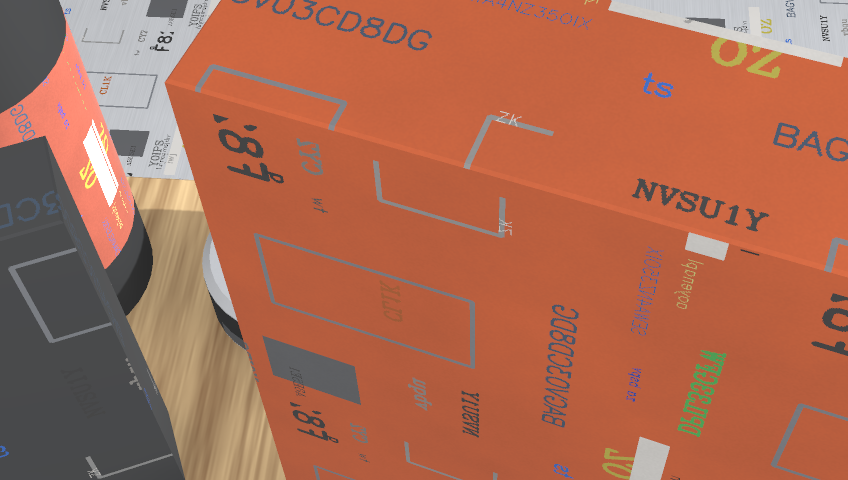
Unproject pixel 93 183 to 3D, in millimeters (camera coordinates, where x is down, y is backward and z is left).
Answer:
(-24, -513, 138)

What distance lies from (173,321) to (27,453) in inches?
4.82

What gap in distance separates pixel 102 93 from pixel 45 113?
1194mm

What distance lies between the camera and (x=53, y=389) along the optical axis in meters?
0.440

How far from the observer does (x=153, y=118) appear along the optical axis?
5.216 ft

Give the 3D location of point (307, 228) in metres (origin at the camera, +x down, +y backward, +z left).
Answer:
(-0.003, -0.309, 0.029)

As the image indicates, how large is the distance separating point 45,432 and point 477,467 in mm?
175

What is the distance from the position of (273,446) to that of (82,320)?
0.148 metres

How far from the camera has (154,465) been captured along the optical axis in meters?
0.508

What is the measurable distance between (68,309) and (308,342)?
0.315ft

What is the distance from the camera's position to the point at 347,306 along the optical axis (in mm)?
334

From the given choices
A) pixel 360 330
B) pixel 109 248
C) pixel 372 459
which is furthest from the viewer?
pixel 109 248

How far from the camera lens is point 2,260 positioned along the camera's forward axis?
377 millimetres

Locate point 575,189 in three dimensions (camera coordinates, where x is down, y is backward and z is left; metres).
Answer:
(-0.011, -0.259, -0.032)

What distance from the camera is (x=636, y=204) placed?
25.6cm

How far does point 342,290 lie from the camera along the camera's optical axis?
0.328m

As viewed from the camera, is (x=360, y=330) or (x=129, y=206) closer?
(x=360, y=330)

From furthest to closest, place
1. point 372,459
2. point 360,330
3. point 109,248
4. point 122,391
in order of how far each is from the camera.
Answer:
point 109,248 → point 122,391 → point 372,459 → point 360,330

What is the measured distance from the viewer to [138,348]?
49.6cm

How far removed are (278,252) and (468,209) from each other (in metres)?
0.069

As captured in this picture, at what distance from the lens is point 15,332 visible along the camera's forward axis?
0.407 m

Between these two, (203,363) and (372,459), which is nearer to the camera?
(372,459)

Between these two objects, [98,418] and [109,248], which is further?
[109,248]
